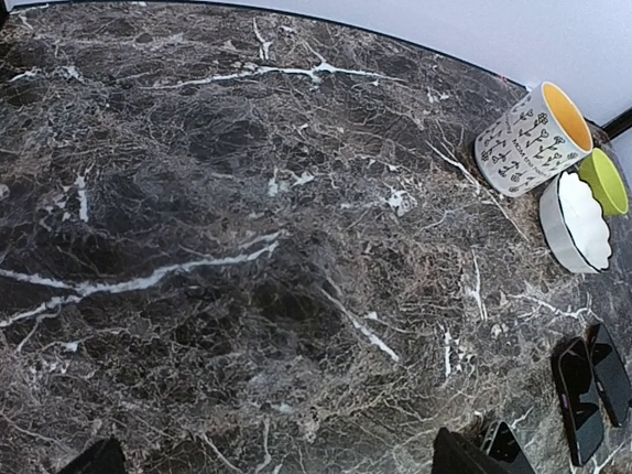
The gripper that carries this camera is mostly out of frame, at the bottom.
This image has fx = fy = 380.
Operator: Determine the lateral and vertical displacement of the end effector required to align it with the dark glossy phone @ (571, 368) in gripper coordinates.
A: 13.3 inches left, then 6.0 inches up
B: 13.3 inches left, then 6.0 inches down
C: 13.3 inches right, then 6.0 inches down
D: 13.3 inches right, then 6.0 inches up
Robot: C
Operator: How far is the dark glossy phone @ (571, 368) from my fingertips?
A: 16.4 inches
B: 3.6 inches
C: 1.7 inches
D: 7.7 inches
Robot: A
